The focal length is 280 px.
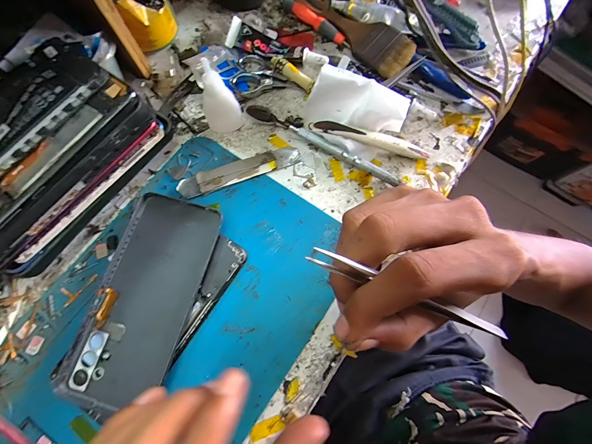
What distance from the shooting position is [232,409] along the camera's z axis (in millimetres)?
101

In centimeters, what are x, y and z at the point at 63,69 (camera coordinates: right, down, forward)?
(-16.8, -11.0, 20.0)

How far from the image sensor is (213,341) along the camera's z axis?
0.220 metres

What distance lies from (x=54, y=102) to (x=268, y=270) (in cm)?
19.5

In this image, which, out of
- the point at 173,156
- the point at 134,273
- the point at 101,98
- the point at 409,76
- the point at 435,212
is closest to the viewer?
the point at 435,212

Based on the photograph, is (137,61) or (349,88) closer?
(349,88)

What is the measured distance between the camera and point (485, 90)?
0.283 m

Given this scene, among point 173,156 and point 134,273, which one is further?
point 173,156

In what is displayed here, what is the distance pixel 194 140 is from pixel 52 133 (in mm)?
108

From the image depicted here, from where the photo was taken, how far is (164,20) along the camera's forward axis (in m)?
0.279

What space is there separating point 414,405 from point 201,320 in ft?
1.056

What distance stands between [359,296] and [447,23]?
0.342 metres

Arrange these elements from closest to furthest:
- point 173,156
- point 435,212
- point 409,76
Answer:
point 435,212 → point 173,156 → point 409,76

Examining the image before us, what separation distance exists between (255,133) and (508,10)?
0.348 m

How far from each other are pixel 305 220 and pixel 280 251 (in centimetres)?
3.6

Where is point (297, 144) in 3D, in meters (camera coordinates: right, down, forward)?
(0.001, -0.077, 0.277)

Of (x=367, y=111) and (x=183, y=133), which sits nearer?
(x=367, y=111)

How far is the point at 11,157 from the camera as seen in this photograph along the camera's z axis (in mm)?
185

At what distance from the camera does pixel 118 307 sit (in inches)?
8.67

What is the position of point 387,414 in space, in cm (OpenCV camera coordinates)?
(12.8, 27.0, 39.0)

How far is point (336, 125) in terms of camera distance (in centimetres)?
25.9

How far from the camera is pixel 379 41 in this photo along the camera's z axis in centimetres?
29.1

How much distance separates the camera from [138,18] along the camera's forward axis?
26.2 centimetres
